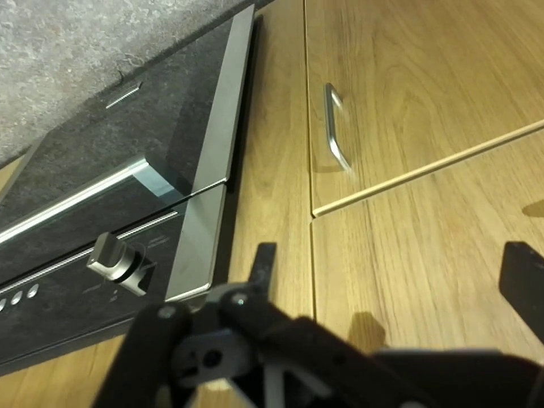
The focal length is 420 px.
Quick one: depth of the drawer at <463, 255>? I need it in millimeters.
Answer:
About 250 millimeters
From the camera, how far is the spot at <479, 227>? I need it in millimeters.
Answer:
About 255 millimeters
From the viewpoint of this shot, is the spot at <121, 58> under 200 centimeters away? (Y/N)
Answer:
Y
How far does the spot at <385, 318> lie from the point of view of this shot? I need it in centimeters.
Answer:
About 25.3 centimeters
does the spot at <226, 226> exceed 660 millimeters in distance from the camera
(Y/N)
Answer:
N
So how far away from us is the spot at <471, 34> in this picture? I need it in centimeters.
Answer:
About 38.7 centimeters
